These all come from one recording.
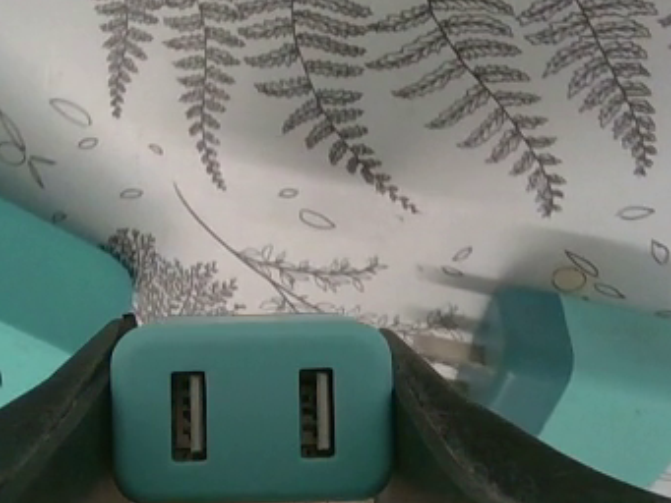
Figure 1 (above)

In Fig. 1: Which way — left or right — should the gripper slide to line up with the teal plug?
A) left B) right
B
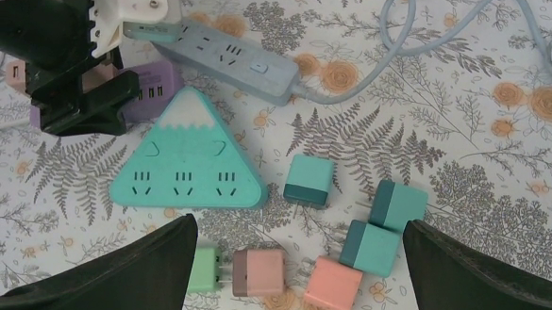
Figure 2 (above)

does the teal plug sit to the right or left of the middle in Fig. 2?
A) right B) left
A
